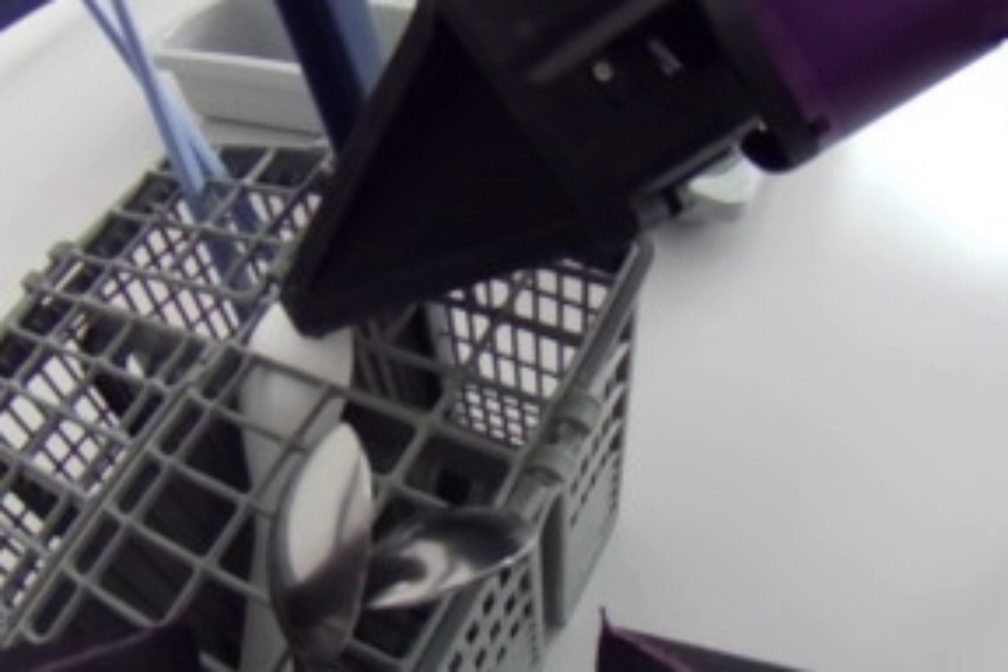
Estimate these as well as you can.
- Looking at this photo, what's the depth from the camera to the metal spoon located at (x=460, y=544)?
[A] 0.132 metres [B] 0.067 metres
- A
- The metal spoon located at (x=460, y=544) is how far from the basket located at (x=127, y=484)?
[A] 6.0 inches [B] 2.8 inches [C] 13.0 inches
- B
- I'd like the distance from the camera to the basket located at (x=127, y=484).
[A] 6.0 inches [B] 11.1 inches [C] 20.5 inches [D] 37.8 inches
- A
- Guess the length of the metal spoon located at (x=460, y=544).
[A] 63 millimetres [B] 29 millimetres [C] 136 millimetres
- B
